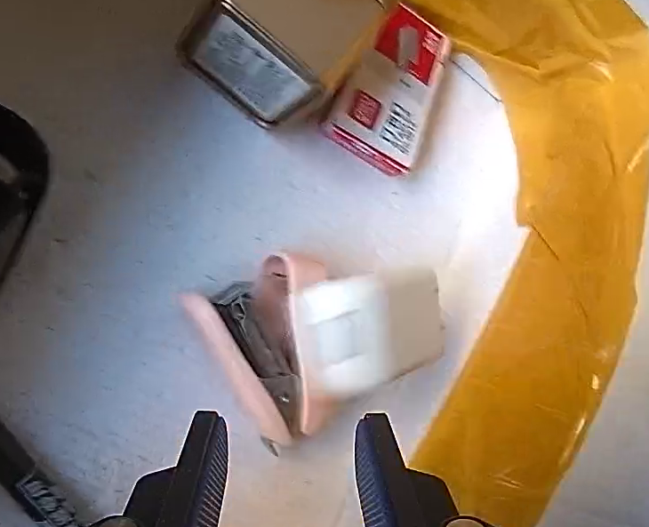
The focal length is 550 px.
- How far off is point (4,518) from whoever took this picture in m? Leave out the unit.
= 0.138
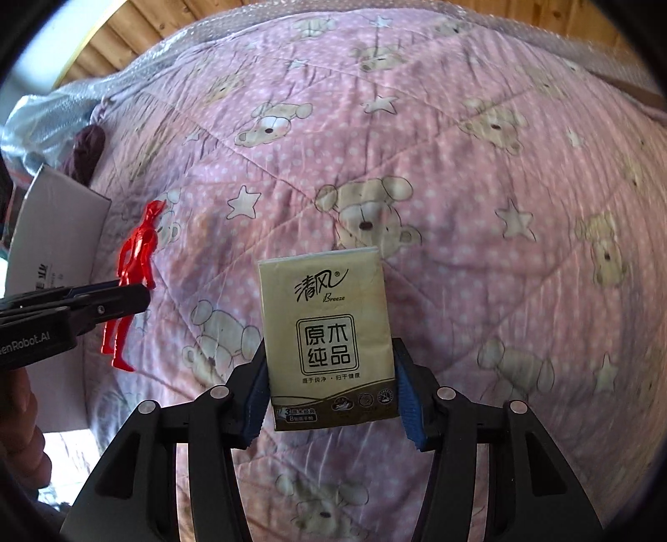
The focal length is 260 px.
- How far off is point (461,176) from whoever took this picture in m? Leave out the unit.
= 0.134
